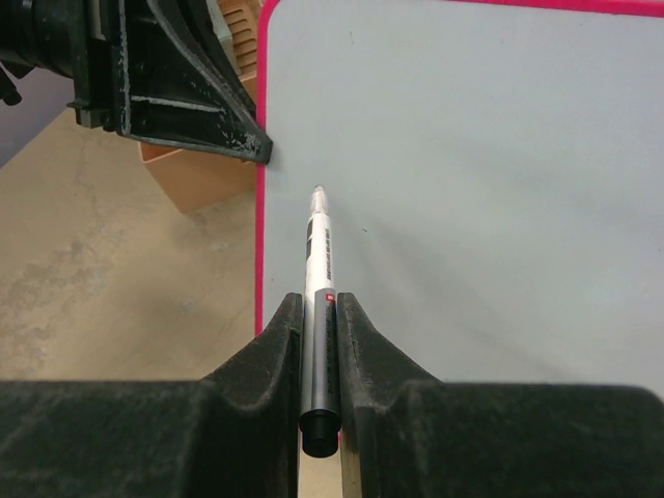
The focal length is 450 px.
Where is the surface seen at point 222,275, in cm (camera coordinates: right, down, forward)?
(-10.9, 2.6, 44.7)

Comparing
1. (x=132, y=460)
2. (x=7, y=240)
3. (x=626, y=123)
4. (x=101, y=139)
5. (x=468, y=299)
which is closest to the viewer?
(x=132, y=460)

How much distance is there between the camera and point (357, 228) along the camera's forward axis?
26.9 centimetres

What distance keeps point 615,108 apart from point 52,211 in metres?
0.55

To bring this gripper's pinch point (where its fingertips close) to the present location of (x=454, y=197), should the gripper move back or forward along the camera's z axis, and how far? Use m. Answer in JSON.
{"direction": "forward", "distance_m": 0.094}

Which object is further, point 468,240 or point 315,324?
point 468,240

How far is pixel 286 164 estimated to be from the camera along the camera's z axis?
0.873ft

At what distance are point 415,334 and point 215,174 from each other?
0.27 metres

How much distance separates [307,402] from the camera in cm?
10.6

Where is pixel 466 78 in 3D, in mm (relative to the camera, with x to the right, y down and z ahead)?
(65, -82, 218)

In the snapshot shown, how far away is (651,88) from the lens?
7.74 inches

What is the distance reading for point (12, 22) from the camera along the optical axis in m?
0.24

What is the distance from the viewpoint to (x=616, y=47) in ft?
0.64

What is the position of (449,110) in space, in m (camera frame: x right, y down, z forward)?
(0.059, -0.069, 0.227)

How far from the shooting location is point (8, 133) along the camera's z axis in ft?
1.86

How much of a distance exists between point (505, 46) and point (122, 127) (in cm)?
20.3

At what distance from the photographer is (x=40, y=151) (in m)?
0.56

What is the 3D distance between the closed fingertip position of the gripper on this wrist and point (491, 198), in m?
0.13

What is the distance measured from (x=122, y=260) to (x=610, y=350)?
436 millimetres

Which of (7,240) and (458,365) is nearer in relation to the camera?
(458,365)

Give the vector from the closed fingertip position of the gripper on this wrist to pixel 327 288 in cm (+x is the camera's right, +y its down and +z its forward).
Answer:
(0.2, -0.4, 0.1)

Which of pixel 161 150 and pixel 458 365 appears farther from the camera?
pixel 161 150

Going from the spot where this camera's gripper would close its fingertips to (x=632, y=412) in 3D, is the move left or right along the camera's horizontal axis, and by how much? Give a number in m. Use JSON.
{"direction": "right", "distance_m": 0.026}

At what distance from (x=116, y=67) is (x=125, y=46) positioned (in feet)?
0.04

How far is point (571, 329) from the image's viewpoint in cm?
25.2

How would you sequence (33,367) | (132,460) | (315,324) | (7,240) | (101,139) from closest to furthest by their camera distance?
1. (132,460)
2. (315,324)
3. (33,367)
4. (7,240)
5. (101,139)

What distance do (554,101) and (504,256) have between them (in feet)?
0.27
